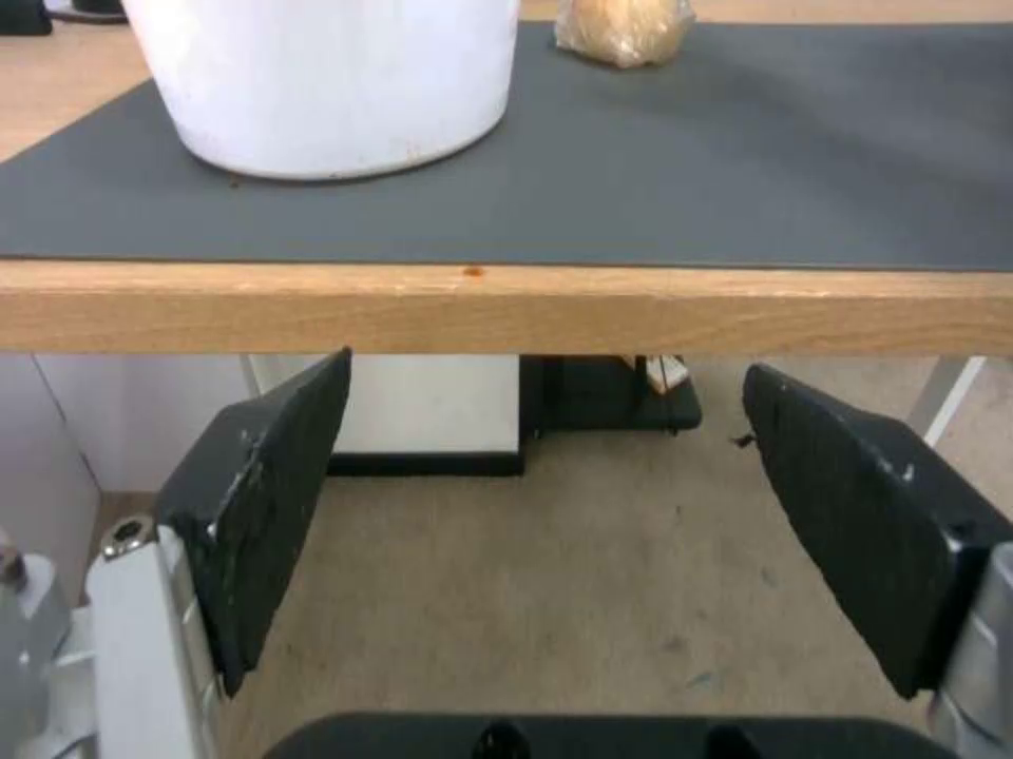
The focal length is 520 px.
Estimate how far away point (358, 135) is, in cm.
24.7
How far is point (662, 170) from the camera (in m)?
0.273
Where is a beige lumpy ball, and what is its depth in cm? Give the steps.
Pixel: (624, 33)
Edge pixels: (556, 34), (685, 34)
Size in pixels = 685 - 556 = 129 px
Physical size: about 10.0 cm
Depth = focal length * physical size / size in pixels = 520 * 10.0 / 129 = 40.3 cm
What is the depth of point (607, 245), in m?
0.222
